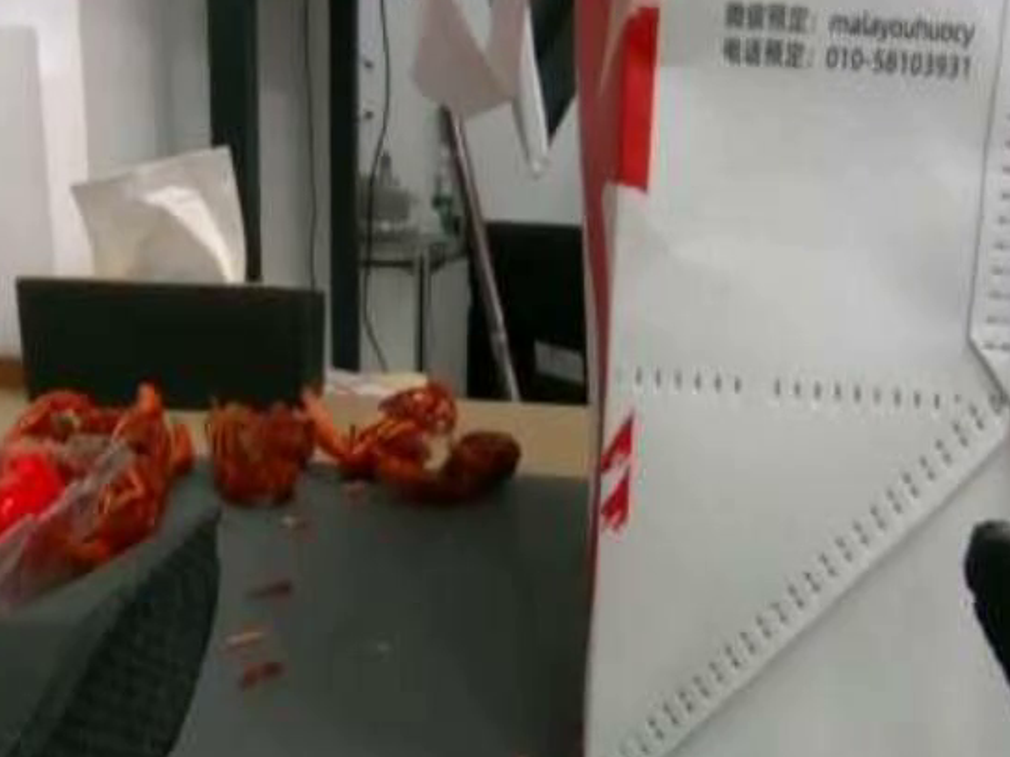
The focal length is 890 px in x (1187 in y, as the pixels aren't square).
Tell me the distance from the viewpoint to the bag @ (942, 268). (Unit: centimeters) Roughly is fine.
22
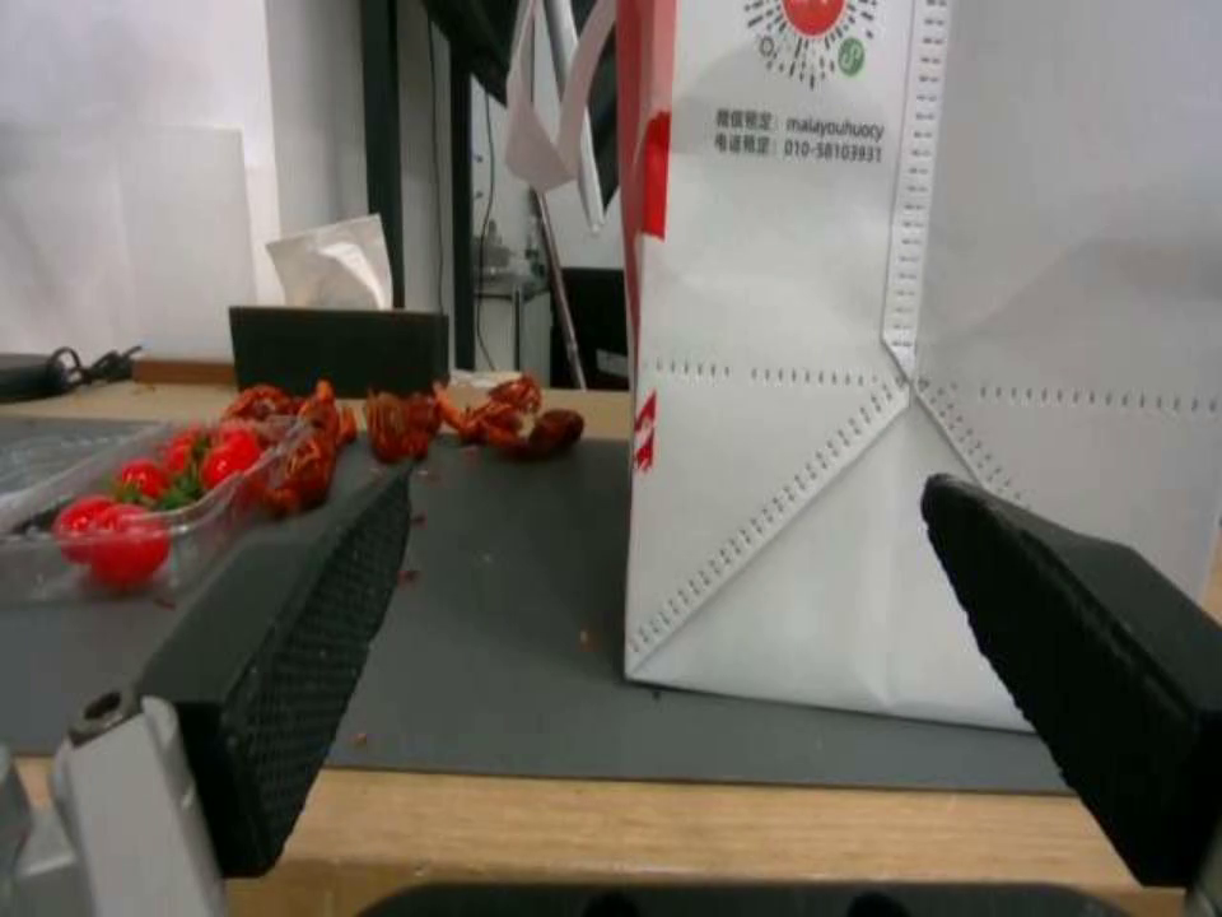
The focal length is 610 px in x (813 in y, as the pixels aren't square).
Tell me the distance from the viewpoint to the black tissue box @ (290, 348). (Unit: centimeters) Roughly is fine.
72
